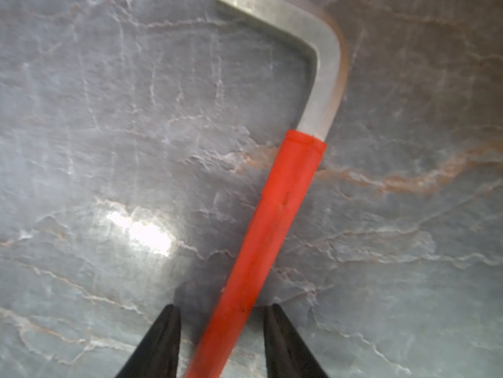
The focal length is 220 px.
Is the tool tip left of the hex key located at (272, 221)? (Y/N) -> Y
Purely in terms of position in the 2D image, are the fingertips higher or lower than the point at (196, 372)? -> Higher
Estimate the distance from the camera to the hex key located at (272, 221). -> 7.7 cm
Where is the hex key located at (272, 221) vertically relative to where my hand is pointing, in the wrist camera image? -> Up by 4.5 cm
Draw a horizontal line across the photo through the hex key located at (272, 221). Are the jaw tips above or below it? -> Below
